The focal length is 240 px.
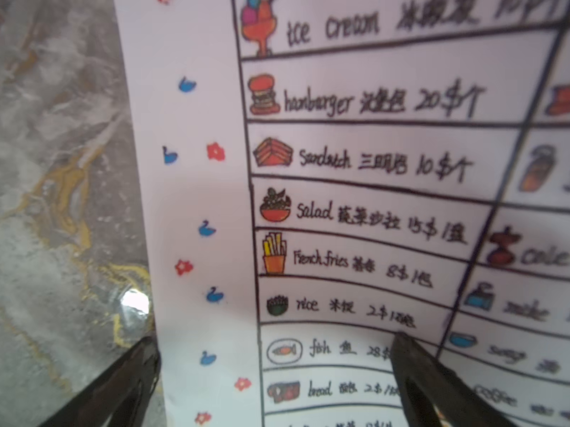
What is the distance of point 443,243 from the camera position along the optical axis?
0.077 metres

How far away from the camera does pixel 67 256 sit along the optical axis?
8.3 centimetres

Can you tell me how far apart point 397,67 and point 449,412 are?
90 mm

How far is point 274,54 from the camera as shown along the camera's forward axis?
71 millimetres

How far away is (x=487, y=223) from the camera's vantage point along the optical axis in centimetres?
7.4

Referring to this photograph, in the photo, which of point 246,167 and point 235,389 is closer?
point 246,167

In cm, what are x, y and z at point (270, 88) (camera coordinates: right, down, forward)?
(-0.5, -3.6, 7.4)

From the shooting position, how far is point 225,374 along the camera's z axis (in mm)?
98

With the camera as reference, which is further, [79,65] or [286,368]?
[286,368]

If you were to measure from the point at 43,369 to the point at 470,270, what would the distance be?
156mm

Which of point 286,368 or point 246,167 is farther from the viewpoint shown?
point 286,368

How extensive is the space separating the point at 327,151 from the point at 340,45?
0.028 metres

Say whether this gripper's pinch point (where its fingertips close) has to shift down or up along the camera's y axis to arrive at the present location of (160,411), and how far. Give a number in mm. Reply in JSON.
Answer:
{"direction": "down", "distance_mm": 28}

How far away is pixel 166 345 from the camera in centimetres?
9.3

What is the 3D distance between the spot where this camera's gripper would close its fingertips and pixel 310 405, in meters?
0.032

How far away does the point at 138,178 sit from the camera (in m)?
0.082

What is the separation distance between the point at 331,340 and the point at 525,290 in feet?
0.208

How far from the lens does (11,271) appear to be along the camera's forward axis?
81mm

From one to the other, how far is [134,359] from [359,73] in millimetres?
112

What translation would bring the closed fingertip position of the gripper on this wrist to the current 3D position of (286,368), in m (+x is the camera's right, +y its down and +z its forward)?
(0.004, 0.010, 0.003)

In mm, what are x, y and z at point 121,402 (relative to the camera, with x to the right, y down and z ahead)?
(-50, 54, 72)

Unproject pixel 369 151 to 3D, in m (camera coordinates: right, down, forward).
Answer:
(0.026, -0.018, 0.074)

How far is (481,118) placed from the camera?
6.8 cm

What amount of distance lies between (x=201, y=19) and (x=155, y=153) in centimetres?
4.1

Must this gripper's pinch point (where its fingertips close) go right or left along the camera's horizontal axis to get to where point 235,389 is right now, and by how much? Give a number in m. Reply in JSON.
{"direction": "left", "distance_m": 0.017}
